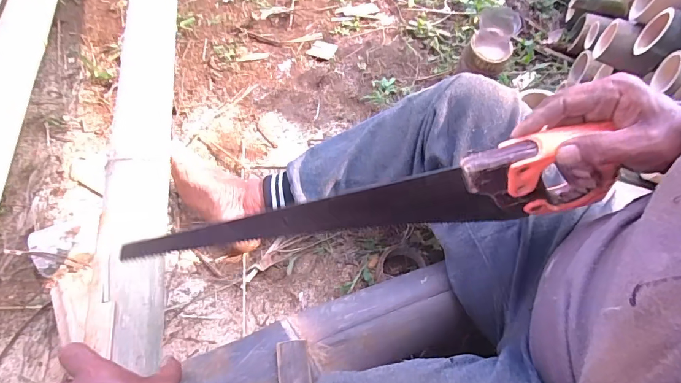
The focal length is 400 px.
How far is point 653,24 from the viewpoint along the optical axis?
649mm

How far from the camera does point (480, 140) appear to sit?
1.621 ft

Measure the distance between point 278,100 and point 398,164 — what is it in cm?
37.7

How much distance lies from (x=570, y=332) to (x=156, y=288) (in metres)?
0.38

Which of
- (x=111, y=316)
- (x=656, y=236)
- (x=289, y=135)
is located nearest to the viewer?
(x=656, y=236)

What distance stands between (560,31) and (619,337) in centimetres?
94.5

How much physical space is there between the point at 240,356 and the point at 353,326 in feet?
0.43

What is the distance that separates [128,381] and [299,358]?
0.554ft

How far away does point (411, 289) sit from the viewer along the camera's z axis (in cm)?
51.6

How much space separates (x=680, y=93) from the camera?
1.816 feet

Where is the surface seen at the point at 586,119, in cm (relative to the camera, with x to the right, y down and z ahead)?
(20.6, -6.0, 33.7)

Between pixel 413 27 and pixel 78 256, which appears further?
pixel 413 27

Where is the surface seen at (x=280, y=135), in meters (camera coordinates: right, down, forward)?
(-0.118, -0.109, 0.788)

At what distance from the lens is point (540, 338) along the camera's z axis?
308 mm

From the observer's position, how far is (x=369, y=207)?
357mm

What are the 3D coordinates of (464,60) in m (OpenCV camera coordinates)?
(0.239, -0.253, 0.779)

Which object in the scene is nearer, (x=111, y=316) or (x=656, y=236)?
(x=656, y=236)

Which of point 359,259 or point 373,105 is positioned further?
point 373,105

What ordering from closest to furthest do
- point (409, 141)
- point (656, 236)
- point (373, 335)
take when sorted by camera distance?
1. point (656, 236)
2. point (373, 335)
3. point (409, 141)

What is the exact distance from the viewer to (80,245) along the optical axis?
624mm

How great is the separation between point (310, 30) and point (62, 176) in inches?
23.82

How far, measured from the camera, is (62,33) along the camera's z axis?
3.014 ft

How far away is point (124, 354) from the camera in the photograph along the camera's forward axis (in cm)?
37.3
